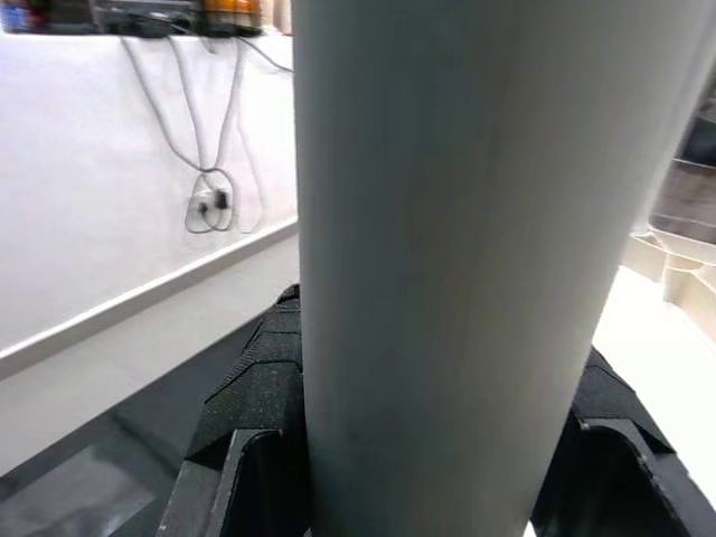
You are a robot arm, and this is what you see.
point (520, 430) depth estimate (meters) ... 0.05
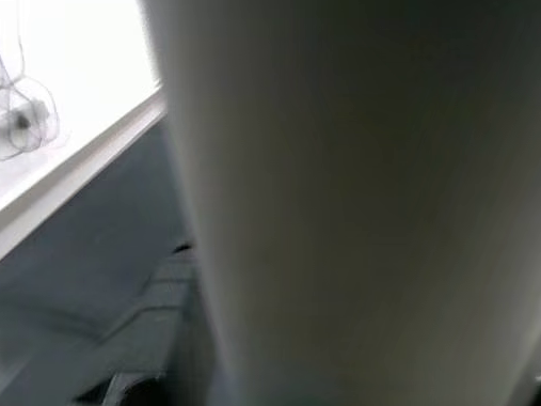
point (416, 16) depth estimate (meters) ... 0.04
